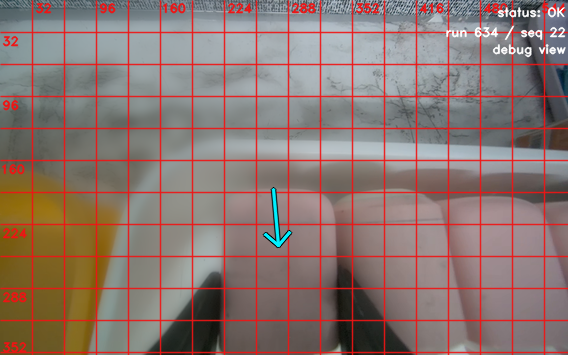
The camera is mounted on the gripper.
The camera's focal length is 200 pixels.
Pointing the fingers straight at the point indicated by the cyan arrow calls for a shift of 0.0cm to the right and 2.1cm up.
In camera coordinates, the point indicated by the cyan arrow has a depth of 8.9cm.
